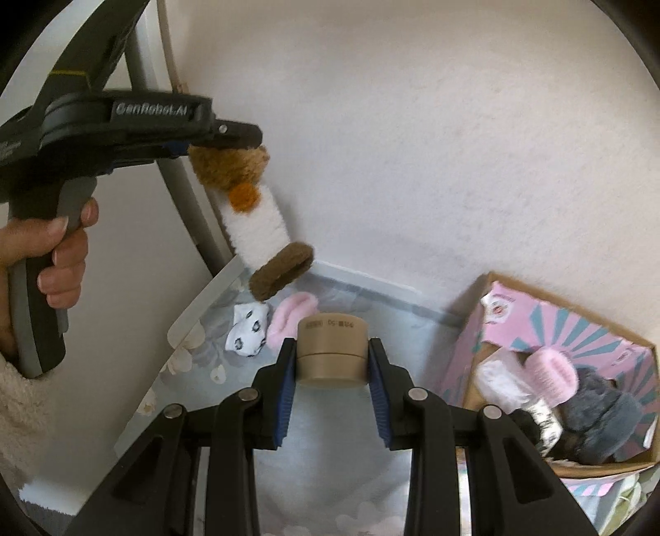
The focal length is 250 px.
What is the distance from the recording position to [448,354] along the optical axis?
0.279 meters

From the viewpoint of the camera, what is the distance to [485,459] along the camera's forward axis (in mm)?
46

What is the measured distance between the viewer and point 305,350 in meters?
0.105

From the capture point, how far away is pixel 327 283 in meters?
0.355

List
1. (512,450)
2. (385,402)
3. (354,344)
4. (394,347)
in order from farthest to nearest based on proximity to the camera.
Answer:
1. (394,347)
2. (354,344)
3. (385,402)
4. (512,450)

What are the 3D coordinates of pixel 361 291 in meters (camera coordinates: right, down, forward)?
(0.043, 0.022, 0.347)

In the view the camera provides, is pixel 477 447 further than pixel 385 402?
No

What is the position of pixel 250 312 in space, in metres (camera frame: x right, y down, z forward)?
(-0.101, 0.046, 0.310)

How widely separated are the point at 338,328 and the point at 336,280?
10.02 inches

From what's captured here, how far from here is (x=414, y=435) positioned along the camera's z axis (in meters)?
0.061

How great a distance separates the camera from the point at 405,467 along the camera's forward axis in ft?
0.628

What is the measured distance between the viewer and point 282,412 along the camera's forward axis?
2.93 inches

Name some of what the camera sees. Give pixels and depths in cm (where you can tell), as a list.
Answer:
- mat (338, 454)
- jar (332, 349): 10.1 cm
- plush sock (252, 215)
- box (578, 330)

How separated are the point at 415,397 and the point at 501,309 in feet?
0.766

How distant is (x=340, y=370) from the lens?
0.098 metres

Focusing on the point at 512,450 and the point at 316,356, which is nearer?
the point at 512,450

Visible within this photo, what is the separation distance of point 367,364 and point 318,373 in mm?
24
